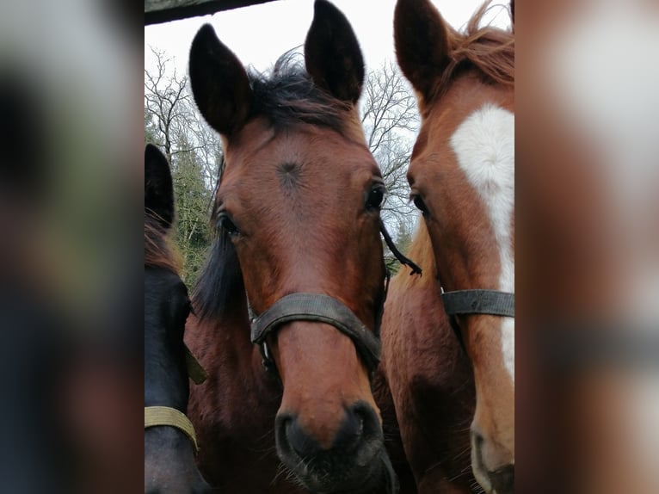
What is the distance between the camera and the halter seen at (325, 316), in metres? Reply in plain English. Approximately 1.34 metres.
